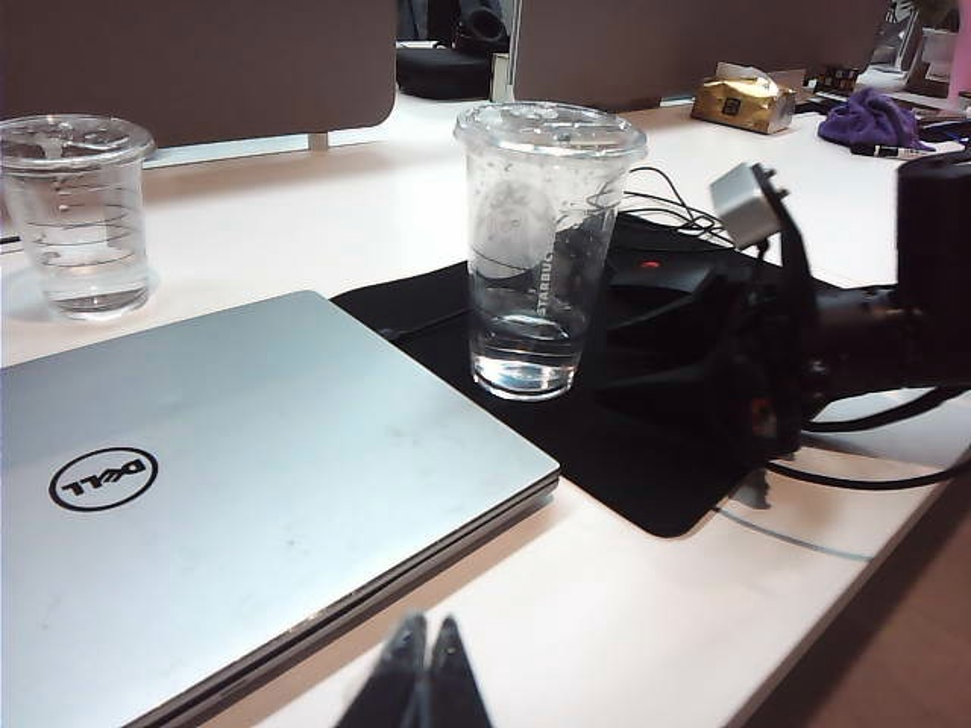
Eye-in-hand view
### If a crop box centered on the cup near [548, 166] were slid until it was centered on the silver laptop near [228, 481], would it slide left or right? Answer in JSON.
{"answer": "left"}

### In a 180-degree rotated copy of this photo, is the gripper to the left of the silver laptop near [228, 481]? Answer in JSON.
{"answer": "yes"}

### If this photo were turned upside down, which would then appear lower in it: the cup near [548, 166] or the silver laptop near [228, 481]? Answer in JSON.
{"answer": "the cup"}

